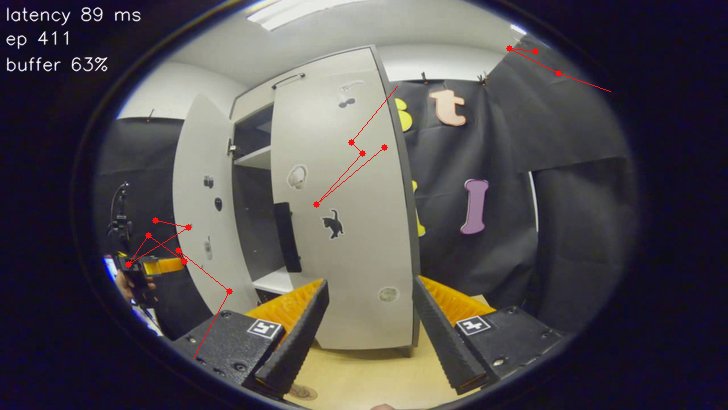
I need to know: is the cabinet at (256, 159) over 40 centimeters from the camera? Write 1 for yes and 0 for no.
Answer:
1
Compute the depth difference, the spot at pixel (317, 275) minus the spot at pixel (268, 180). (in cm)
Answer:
-29.9
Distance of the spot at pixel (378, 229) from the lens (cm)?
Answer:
33.5
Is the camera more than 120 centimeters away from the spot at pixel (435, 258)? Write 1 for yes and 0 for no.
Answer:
0
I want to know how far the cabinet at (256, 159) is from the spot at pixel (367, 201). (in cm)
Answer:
42.5
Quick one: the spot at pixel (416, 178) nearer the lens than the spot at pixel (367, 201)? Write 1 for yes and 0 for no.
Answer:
0
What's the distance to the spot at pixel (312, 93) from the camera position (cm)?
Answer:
36.5
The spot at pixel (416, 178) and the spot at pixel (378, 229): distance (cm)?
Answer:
55.3
